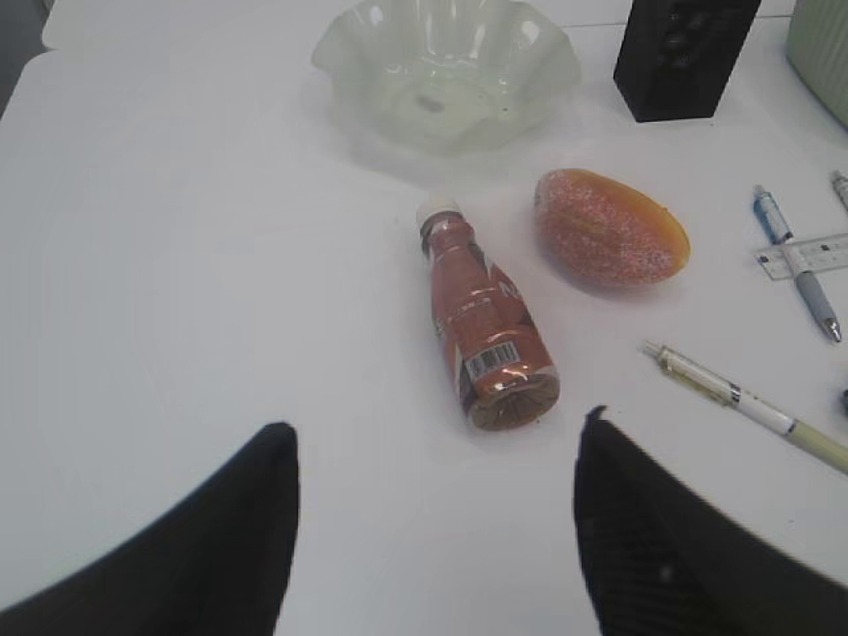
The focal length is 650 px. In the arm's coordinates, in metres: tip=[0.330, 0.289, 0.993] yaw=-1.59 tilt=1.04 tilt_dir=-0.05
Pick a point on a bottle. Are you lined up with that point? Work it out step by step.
Bottle: at (486, 319)
Going straight down, the gripper lands: below the picture
Offset right in the picture ≈ 0.041 m
Offset up in the picture ≈ 0.169 m
Picture right, in the arm's axes = (cos(yaw), sin(yaw)) = (cos(-1.59), sin(-1.59)) = (-0.019, -1.000)
Picture up, in the arm's axes = (-sin(yaw), cos(yaw)) = (1.000, -0.019)
Move = offset right * picture right + offset up * picture up = 0.041 * (-0.019, -1.000) + 0.169 * (1.000, -0.019) = (0.168, -0.044) m
Goal = tip + move = (0.330, 0.289) + (0.168, -0.044) = (0.498, 0.245) m
Length of the move = sqrt(0.168^2 + (-0.044)^2) = 0.174 m
Lined up (within 0.02 m)? 0.174 >= 0.02, so no
